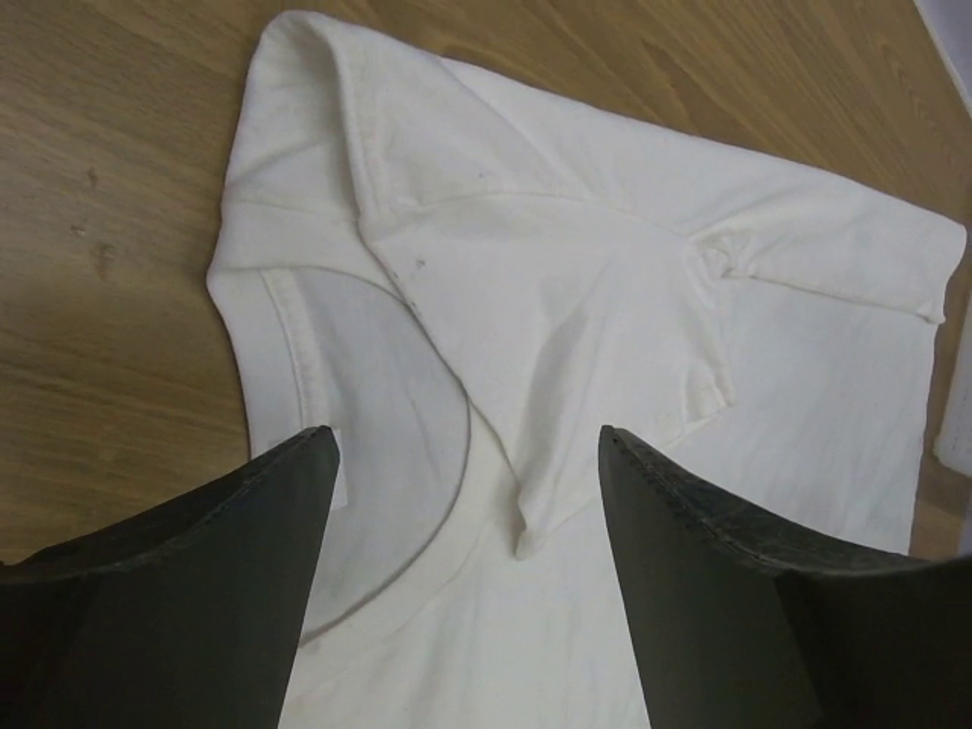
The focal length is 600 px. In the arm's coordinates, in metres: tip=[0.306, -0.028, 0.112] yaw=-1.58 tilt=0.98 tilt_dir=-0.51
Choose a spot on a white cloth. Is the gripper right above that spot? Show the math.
White cloth: pixel (474, 269)
Where the gripper would land: (326, 400)
Error right in the picture ~ 0.069 m
Error up in the picture ~ 0.054 m
Picture right, in the arm's axes = (cos(yaw), sin(yaw)) = (cos(-1.58), sin(-1.58)) = (-0.009, -1.000)
Picture up, in the arm's axes = (-sin(yaw), cos(yaw)) = (1.000, -0.009)
Move = error right * picture right + error up * picture up = 0.069 * (-0.009, -1.000) + 0.054 * (1.000, -0.009) = (0.053, -0.069) m
Target = tip + move = (0.306, -0.028) + (0.053, -0.069) = (0.359, -0.097) m
Distance to move = sqrt(0.053**2 + (-0.069)**2) = 0.087 m
Lined up (within 0.02 m)? 0.087 >= 0.02, so no
